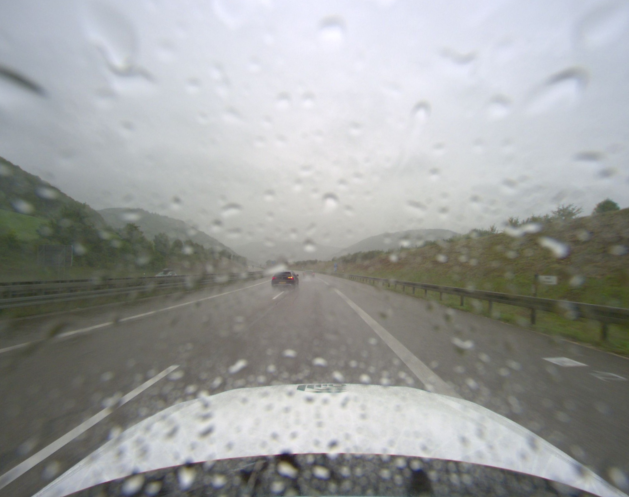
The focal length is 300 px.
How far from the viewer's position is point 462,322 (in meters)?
8.03

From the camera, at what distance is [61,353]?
19.1 ft

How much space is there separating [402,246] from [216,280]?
164ft

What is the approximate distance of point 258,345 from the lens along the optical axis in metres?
6.09

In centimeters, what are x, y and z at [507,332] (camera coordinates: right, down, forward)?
(446, 191, 681)

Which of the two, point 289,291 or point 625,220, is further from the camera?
point 289,291

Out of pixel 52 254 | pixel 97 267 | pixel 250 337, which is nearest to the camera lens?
pixel 250 337

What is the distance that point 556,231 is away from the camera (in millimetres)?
18722

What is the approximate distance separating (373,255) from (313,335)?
222ft

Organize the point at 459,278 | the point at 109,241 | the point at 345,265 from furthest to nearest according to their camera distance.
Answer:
the point at 345,265, the point at 109,241, the point at 459,278

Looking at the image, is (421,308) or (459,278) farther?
(459,278)

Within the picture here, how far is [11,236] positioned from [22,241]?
1.45m

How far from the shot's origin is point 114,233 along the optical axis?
65.7 m

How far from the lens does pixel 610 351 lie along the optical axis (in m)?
5.16

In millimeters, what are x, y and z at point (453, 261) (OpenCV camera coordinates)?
(12072, 1140, 26189)

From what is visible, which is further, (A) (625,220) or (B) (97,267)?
(B) (97,267)

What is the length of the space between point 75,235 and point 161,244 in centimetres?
3340

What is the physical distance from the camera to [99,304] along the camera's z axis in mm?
14214

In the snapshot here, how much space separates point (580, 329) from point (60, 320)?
17.4 metres

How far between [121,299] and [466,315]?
53.1 ft

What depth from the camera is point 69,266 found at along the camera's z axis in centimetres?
3709

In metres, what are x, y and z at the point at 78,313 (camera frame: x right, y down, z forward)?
(-9.84, 2.69, 12.63)

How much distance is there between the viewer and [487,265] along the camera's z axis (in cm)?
1967
